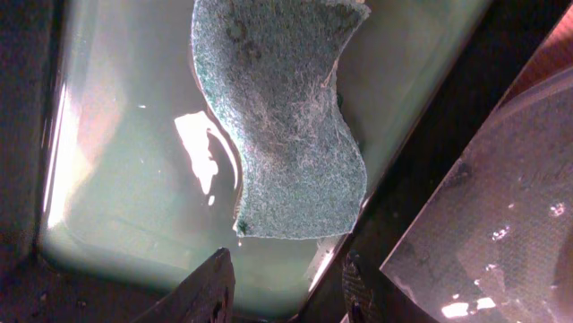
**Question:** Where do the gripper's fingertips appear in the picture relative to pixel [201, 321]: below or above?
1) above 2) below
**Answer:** 1)

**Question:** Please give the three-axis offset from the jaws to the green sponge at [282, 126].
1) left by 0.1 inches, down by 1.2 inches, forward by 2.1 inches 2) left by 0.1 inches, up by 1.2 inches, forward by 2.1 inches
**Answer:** 2)

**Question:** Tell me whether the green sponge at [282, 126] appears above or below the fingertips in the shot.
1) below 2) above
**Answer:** 2)

